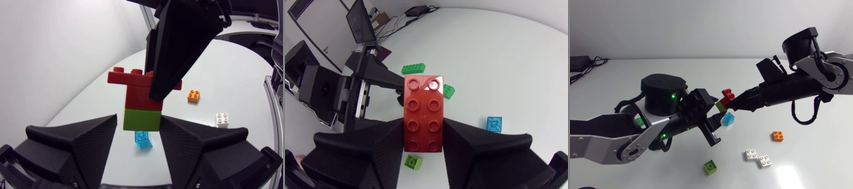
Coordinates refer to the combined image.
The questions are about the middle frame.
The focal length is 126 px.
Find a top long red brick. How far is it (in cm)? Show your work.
Pixel: (423, 112)
Opposite edges: (403, 114), (443, 114)
Span in the image = 443 - 403 = 40 px
Actual span ≈ 3.1 cm
Distance from the camera = focal length · actual span / span in the image = 126 · 3.1 / 40 = 9.8 cm
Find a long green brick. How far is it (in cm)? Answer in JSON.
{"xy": [413, 67], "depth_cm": 46.9}
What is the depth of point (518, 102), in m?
0.239
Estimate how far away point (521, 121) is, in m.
0.212
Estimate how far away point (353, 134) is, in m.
0.048
